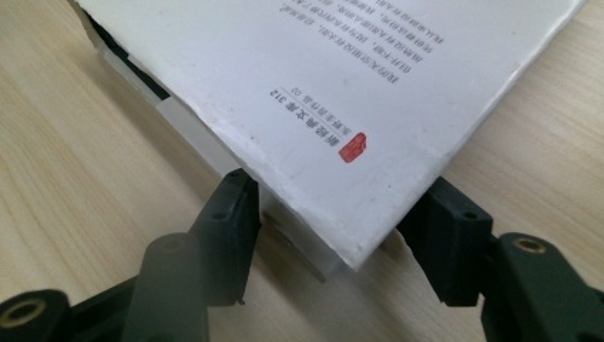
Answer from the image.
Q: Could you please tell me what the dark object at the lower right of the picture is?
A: A black gripper finger
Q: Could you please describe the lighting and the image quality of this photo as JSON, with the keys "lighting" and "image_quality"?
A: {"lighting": "soft indoor light with gentle shadows", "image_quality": "slightly soft and grainy, but the main shapes are clear"}
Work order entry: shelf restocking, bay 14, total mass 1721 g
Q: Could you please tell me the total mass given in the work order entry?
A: The total mass given in the work order entry is 1721 g.
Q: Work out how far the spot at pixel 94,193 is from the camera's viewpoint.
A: 11.4 cm
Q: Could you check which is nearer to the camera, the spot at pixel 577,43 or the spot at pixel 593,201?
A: The spot at pixel 593,201
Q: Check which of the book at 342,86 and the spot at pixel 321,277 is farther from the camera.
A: The spot at pixel 321,277
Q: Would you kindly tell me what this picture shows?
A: The picture shows a white book with Chinese text and a small red mark, lying on a light wood-grain surface with its corner between two black gripper fingers.
